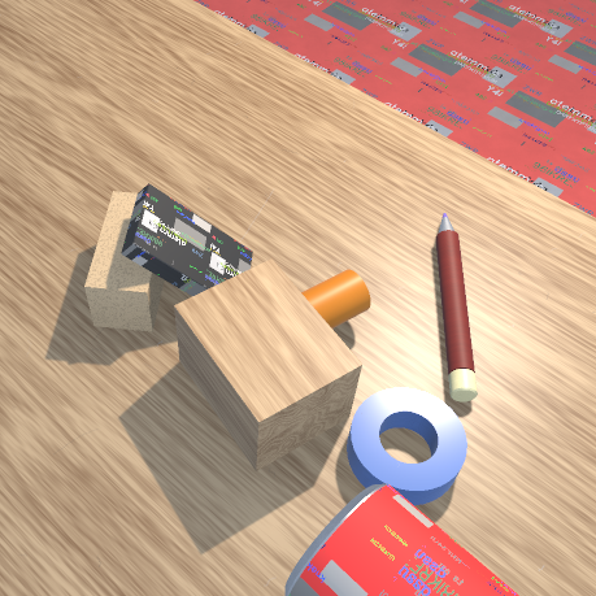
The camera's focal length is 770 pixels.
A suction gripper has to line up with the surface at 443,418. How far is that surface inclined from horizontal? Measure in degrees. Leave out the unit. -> 0
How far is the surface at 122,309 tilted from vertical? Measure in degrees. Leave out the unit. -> 0
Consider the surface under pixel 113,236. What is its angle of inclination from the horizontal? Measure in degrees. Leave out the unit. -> 0
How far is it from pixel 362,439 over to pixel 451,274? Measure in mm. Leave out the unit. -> 138
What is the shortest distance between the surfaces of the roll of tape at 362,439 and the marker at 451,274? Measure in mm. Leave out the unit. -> 15
